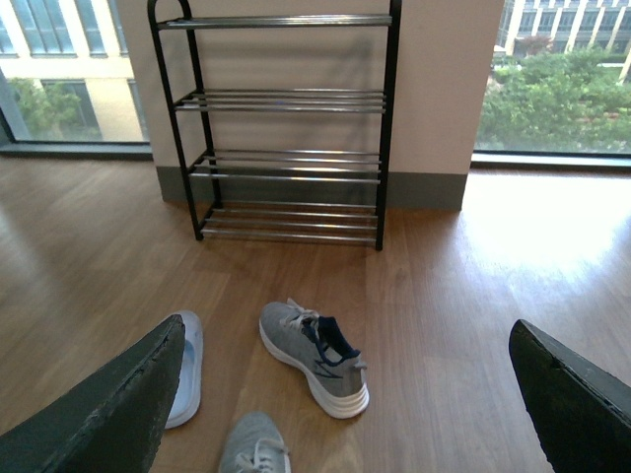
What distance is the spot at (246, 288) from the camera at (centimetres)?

89.4 centimetres

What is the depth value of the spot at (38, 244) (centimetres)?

105.0 centimetres

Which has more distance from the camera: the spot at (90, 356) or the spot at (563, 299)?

The spot at (563, 299)

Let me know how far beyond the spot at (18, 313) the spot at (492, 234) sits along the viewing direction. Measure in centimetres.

26.1 centimetres

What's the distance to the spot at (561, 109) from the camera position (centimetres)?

146.8 centimetres

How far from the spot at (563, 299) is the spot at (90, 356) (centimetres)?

98.3 centimetres

